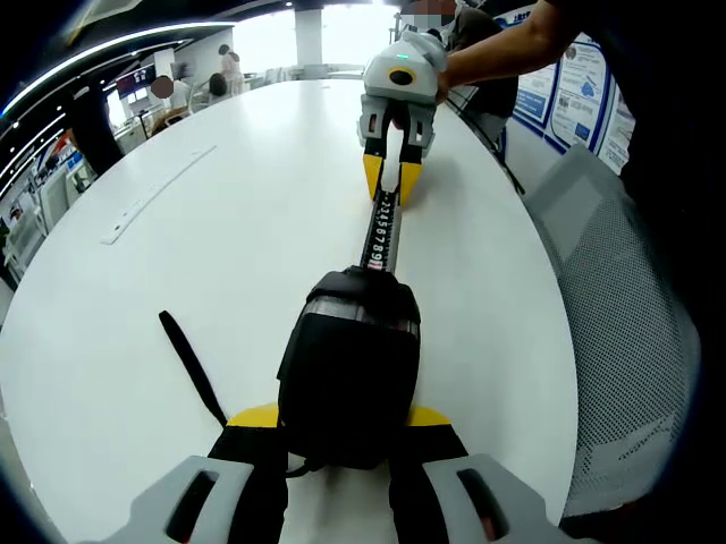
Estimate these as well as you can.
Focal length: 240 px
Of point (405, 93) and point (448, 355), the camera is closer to point (448, 355).
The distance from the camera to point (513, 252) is 22.5 cm.
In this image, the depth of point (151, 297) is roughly 17.1 cm.
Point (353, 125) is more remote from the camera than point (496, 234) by 19.5 cm.
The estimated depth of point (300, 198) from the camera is 25.6 cm.
